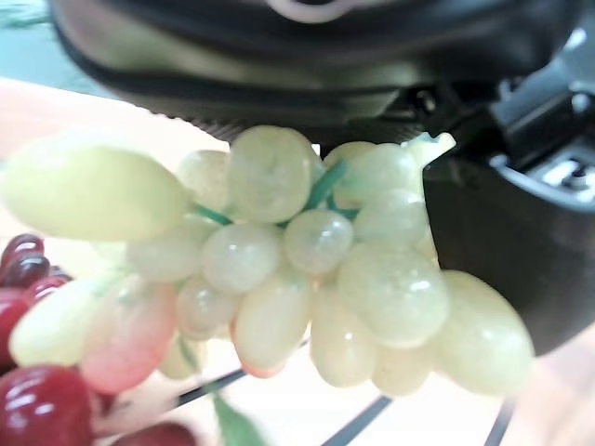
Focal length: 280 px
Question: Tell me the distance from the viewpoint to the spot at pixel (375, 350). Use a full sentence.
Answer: The z-distance from the camera to the spot at pixel (375, 350) is 3.0 inches.

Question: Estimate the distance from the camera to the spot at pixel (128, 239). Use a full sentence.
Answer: From the look of it, the spot at pixel (128, 239) is 3.0 inches from the camera.

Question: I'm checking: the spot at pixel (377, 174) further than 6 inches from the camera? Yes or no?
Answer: no

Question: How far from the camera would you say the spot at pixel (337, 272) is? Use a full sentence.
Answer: The spot at pixel (337, 272) is at a depth of 3.3 inches.

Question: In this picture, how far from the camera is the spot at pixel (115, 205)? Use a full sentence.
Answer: From the viewpoint of this photo, the spot at pixel (115, 205) is 2.6 inches away.

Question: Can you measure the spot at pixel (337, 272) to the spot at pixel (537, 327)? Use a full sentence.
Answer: The spot at pixel (337, 272) and the spot at pixel (537, 327) sit about 2.1 inches from each other.

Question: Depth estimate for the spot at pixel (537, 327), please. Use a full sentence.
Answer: The distance between the lens and the spot at pixel (537, 327) is 2.9 inches.

